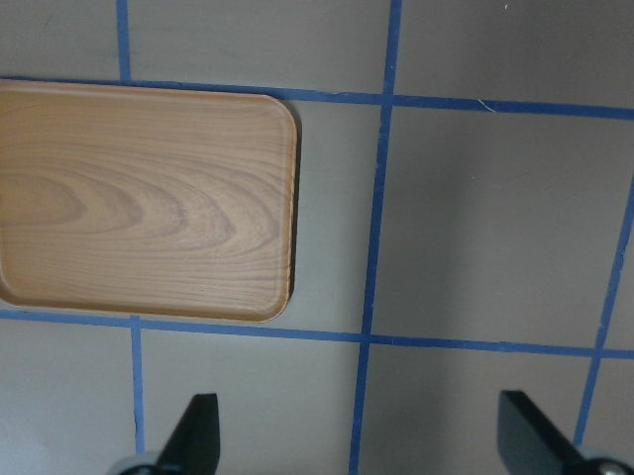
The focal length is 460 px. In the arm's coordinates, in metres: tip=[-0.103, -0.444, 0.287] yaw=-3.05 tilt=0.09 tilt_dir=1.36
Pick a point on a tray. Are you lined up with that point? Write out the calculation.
Tray: at (146, 198)
Where the gripper would land: (341, 236)
Error right in the image ≈ -0.192 m
Error up in the image ≈ 0.043 m
Image right, in the arm's axes = (cos(yaw), sin(yaw)) = (cos(-3.05), sin(-3.05)) = (-0.996, -0.091)
Image up, in the arm's axes = (-sin(yaw), cos(yaw)) = (0.091, -0.996)
Move = error right × image right + error up × image up = -0.192 × (-0.996, -0.091) + 0.043 × (0.091, -0.996) = (0.195, -0.025) m
Goal = tip + move = (-0.103, -0.444) + (0.195, -0.025) = (0.092, -0.469) m
Length of the move = √(0.195² + (-0.025)²) = 0.197 m
Lined up (within 0.02 m)? 0.197 ≥ 0.02, so no
